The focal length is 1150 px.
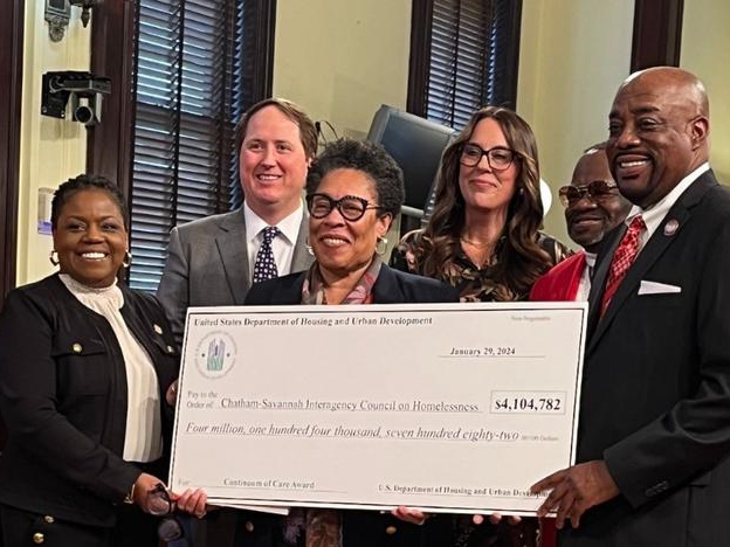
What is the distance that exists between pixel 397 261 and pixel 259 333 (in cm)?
66

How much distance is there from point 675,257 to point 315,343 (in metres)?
0.75

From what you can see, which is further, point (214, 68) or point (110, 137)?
point (214, 68)

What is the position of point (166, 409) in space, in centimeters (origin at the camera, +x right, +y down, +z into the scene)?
(-46, 32, 269)

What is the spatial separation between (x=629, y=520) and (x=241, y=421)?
826 mm

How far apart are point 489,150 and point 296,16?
3207 mm

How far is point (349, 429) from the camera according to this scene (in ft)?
7.57

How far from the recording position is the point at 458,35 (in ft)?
23.2

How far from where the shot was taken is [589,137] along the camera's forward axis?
748 cm

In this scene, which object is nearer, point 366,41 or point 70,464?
point 70,464

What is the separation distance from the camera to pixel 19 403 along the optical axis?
248 cm

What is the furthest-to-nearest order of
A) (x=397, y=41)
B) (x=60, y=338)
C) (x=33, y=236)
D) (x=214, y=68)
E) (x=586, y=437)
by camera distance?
(x=397, y=41) > (x=214, y=68) > (x=33, y=236) > (x=60, y=338) > (x=586, y=437)

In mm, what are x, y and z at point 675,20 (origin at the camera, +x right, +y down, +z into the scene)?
(1940, -1582, 7203)

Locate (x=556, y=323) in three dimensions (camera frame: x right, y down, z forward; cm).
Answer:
(36, 9, 217)

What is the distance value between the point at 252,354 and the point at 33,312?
52cm

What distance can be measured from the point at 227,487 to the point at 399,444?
0.37 m

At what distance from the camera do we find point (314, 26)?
599 centimetres

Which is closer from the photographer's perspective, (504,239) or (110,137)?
(504,239)

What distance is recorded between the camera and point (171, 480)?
239 centimetres

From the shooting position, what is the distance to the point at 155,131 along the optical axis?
5.14 metres

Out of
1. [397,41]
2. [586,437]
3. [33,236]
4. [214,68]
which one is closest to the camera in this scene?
[586,437]

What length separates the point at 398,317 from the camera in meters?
2.33

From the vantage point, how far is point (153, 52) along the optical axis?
201 inches
